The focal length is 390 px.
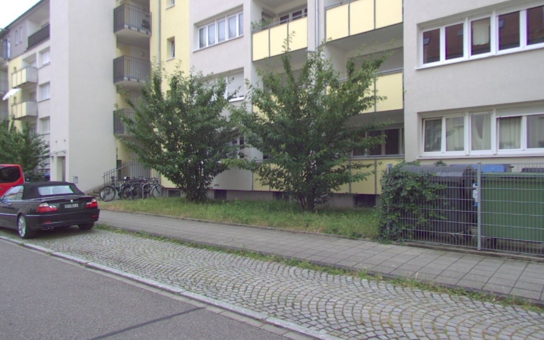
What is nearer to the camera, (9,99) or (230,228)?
(230,228)

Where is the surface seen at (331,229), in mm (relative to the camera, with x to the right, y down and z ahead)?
(1299, 1290, 8606)

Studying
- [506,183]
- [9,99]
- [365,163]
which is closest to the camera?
[506,183]

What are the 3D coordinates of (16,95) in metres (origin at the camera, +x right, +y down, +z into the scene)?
(-23.92, -6.77, 35.32)

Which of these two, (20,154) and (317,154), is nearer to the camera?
(317,154)

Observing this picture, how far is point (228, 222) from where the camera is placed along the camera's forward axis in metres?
10.6

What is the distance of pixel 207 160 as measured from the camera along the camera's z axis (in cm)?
1479

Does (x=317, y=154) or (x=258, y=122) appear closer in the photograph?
(x=317, y=154)

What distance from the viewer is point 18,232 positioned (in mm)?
9462

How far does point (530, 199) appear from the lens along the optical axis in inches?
248

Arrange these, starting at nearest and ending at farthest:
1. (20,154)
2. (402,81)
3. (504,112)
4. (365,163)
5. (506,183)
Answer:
(506,183) → (504,112) → (402,81) → (365,163) → (20,154)

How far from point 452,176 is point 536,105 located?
5709 mm

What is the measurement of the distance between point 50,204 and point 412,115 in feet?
34.9

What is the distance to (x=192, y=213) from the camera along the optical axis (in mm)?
11761

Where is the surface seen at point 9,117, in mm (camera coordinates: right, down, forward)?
(-25296, -4926, 36466)

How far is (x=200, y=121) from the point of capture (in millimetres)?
13193

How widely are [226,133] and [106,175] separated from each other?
727 cm

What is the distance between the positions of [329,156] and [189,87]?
273 inches

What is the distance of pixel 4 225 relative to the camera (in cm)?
1032

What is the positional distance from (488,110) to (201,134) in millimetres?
9348

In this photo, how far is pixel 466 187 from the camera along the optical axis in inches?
275

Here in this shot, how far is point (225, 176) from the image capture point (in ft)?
58.2

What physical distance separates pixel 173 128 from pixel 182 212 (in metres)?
3.28
